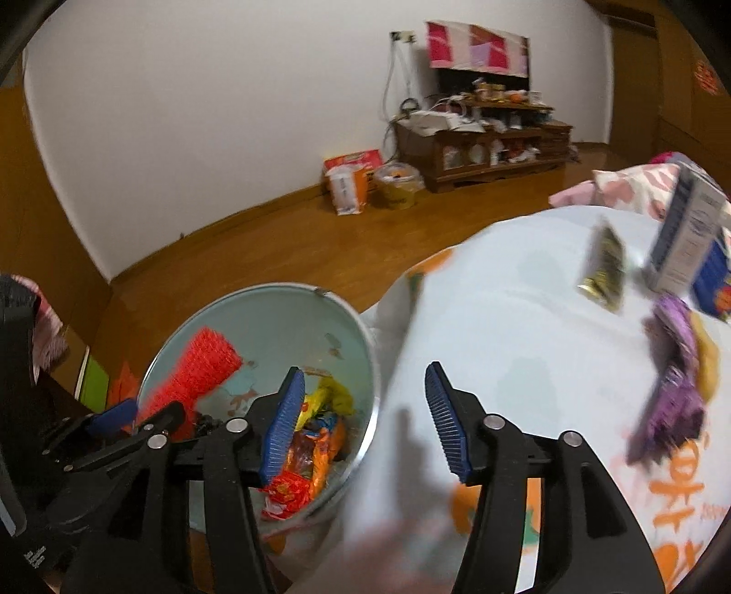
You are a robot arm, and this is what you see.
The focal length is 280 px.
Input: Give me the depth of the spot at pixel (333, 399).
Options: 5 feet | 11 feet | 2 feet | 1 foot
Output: 1 foot
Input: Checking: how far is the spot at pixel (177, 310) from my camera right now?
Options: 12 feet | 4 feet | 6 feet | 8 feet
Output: 4 feet
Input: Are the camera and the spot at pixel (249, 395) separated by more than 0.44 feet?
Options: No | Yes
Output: Yes
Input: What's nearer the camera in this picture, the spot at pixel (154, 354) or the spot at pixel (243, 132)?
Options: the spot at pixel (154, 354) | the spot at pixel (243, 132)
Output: the spot at pixel (154, 354)
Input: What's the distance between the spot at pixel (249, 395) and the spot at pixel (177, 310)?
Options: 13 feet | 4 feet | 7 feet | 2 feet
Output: 4 feet
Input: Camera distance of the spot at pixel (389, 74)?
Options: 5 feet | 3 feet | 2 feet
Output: 5 feet
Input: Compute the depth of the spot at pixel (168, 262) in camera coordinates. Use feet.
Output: 5 feet
